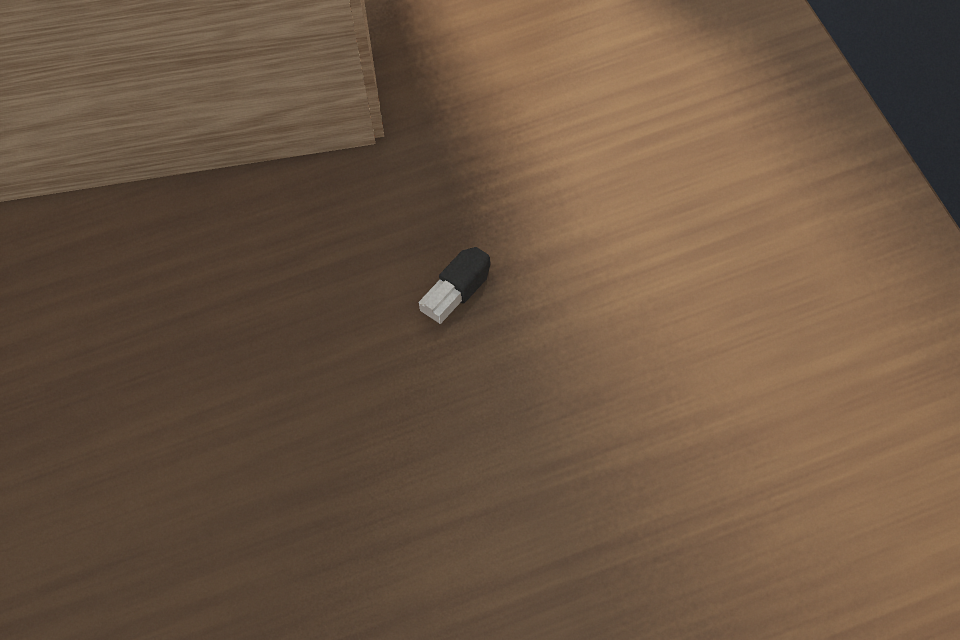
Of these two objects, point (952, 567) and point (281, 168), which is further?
point (281, 168)

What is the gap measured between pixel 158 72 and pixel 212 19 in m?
0.04

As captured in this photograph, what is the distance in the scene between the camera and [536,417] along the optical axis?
66.2cm

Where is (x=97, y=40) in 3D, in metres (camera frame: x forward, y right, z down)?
(0.655, -0.157, -0.115)

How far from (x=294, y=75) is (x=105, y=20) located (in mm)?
86

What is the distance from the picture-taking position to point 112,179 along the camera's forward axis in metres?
0.73

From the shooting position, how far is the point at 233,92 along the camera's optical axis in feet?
2.28

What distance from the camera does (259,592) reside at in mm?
628

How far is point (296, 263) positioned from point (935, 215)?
0.28 metres

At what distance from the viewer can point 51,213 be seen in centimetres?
73.2

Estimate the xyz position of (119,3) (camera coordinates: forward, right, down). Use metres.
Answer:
(0.640, -0.145, -0.127)

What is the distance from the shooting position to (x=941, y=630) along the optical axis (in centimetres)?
60.4

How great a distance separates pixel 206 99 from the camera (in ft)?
2.28

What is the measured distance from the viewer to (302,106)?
27.92 inches

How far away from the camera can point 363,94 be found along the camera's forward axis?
0.71 m

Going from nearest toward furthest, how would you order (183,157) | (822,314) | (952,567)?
(952,567)
(822,314)
(183,157)

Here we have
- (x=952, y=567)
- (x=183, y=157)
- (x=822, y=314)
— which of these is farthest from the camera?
(x=183, y=157)

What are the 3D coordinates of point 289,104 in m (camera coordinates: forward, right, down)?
(0.707, -0.085, -0.096)

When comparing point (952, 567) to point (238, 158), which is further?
point (238, 158)

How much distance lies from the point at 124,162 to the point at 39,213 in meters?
0.05

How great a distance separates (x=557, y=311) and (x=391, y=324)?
0.07 metres

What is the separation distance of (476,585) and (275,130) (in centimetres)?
23.1

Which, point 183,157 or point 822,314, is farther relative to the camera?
point 183,157
